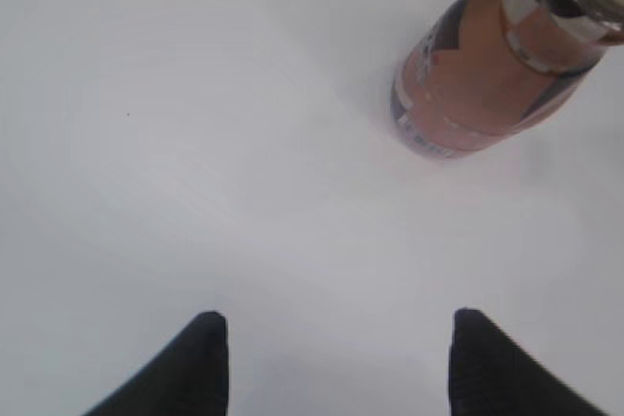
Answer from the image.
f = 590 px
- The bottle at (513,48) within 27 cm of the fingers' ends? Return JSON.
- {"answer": true}
